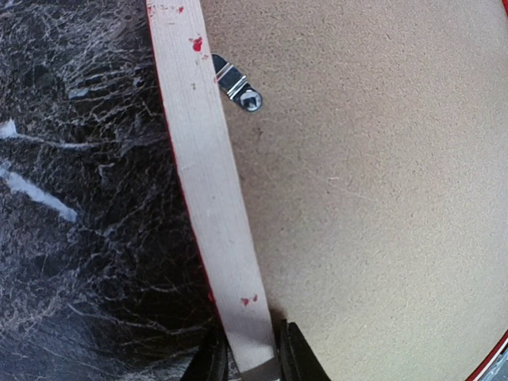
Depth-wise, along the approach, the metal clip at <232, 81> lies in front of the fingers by 1.2 in.
